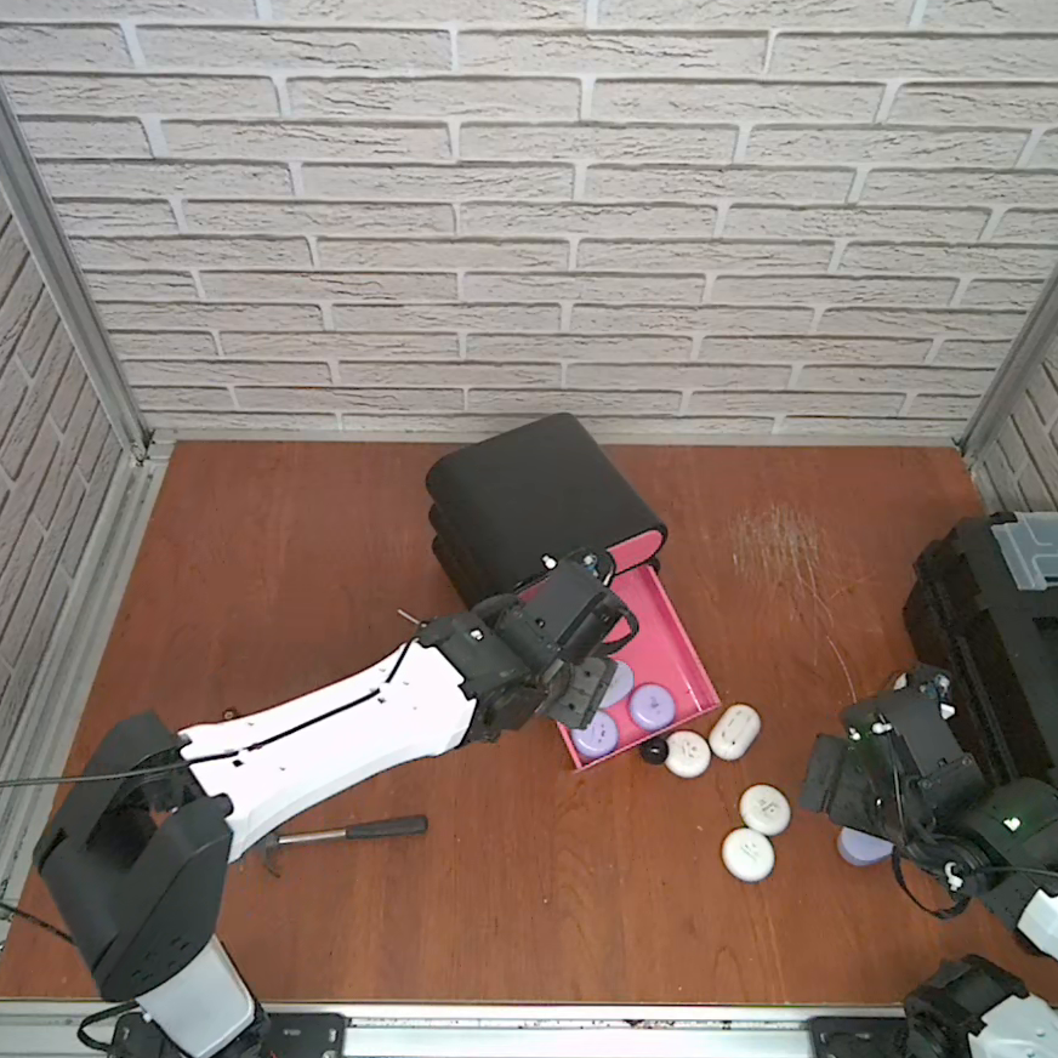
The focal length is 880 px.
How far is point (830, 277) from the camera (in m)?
1.068
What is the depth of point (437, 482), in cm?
96.9
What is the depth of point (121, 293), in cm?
108.5
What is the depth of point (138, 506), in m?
1.175
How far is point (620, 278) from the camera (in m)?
1.078
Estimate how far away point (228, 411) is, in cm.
125.3
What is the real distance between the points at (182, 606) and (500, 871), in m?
0.495
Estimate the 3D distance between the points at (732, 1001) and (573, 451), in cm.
56.7
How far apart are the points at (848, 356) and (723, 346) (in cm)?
16.7
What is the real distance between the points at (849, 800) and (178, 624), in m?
0.754
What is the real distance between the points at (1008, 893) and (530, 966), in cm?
43.3
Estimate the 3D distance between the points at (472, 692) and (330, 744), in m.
0.101
